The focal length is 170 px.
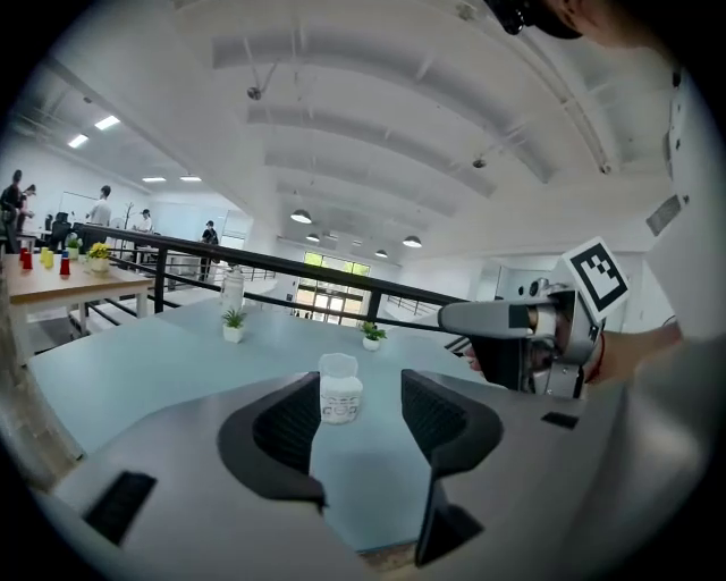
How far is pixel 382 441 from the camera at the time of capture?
23.3 centimetres

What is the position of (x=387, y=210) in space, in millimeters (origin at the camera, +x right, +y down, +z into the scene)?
(761, -2717, 5379)

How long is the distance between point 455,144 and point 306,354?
13.533 feet

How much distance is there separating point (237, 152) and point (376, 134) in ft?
9.654

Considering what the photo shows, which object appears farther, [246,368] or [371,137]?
[371,137]

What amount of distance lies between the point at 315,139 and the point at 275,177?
2.107m

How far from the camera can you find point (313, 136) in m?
2.923

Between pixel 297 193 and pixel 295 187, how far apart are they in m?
0.269

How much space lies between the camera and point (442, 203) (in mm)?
4526

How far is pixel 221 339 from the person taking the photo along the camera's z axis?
401mm

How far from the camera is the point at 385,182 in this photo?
4.214 metres

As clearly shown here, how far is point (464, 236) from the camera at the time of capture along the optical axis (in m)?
4.690

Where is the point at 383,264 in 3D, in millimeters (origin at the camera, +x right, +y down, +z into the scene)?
(863, -1198, 7520)

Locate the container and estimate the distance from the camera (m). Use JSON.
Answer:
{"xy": [340, 400], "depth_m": 0.251}

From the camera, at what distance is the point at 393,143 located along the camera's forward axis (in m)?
2.930

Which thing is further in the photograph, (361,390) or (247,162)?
(247,162)

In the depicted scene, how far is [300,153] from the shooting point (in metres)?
3.453

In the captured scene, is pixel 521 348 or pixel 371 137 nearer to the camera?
pixel 521 348
